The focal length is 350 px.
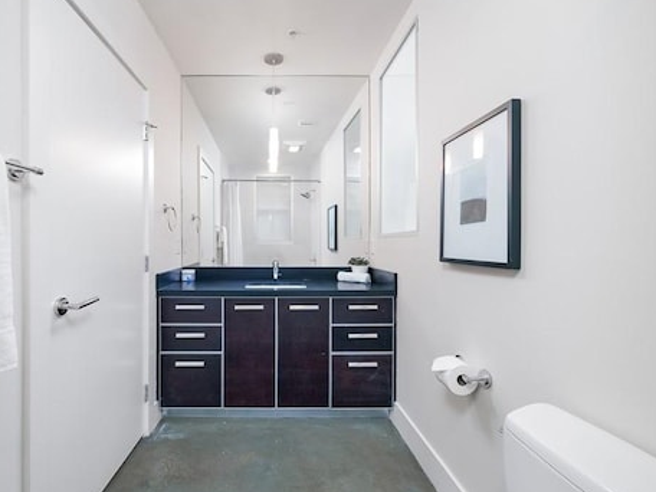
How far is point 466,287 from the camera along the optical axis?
1.48 meters

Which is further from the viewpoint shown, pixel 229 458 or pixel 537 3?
pixel 229 458

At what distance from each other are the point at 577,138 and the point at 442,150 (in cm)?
73

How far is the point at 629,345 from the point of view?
2.73 feet

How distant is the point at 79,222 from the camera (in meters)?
1.24

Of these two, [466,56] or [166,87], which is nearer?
[466,56]

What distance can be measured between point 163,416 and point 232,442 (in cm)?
57

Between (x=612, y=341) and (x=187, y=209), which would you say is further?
(x=187, y=209)

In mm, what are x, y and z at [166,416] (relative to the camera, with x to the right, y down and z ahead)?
(-1085, 1137, 2154)

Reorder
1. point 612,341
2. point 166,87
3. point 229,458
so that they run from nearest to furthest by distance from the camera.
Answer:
point 612,341 → point 229,458 → point 166,87

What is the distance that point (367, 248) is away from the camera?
2.83 meters

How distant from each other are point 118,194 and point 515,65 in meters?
1.66

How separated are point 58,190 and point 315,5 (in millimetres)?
1685

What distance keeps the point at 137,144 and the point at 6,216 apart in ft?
3.87

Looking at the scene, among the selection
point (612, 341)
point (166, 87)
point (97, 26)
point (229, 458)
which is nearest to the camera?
point (612, 341)

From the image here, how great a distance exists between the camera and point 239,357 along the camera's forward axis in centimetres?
220

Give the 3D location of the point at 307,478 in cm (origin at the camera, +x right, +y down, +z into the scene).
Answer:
(-12, 115, 168)

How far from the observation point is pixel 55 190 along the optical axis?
3.59 ft

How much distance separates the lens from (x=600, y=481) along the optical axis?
2.19 feet

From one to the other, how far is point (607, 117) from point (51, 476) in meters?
1.91

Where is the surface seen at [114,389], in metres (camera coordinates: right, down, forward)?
(-1.03, 0.69, 1.53)

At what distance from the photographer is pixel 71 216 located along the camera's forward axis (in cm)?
119

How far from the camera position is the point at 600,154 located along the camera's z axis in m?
0.91
